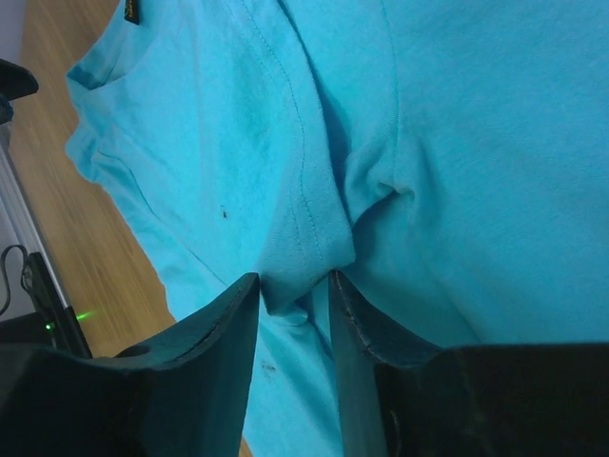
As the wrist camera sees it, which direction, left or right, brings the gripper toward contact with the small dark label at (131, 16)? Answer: left
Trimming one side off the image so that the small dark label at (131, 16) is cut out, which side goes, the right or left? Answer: left
